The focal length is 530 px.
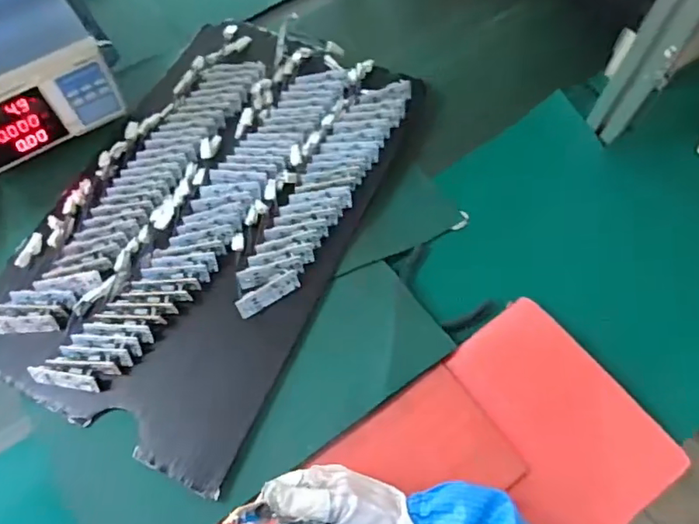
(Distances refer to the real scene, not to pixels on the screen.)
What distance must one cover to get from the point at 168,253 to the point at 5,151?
0.23 meters

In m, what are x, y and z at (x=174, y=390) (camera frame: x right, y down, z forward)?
(-0.164, 0.120, 0.494)

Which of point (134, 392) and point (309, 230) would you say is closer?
point (134, 392)

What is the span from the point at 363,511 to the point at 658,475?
0.26m

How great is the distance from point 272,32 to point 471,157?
31.6cm

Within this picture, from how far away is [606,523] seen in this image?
44.9 centimetres

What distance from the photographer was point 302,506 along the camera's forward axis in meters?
0.38

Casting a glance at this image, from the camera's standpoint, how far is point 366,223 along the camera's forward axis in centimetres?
58.8

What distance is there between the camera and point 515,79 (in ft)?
2.62

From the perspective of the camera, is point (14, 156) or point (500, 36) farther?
point (500, 36)

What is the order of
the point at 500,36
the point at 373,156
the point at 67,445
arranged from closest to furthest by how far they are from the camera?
1. the point at 67,445
2. the point at 373,156
3. the point at 500,36

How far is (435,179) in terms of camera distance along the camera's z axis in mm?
636

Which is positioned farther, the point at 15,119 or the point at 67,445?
the point at 15,119

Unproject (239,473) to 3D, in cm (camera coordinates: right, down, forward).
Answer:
(-9.5, 18.3, 46.1)

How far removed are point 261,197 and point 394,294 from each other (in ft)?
0.58

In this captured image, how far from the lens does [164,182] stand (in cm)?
58.7

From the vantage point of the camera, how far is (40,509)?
1.566 feet

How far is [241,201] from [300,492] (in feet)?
1.02

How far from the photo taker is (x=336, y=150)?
602 millimetres

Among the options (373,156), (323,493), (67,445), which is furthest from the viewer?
(373,156)

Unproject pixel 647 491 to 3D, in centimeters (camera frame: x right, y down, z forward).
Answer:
(24.7, 19.0, 46.2)

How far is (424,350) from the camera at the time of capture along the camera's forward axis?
52.6 centimetres

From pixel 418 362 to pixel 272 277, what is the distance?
0.538 feet
